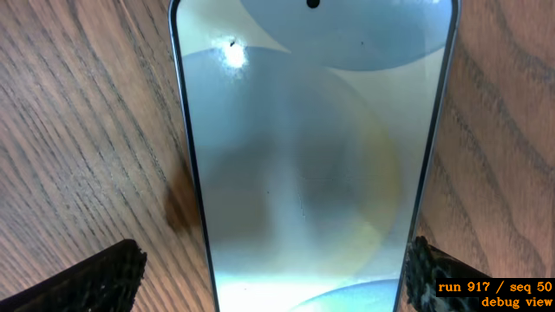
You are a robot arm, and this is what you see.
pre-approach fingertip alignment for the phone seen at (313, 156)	Right: 1.1 centimeters, then up: 3.5 centimeters.
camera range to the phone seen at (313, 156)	8.5 centimeters.
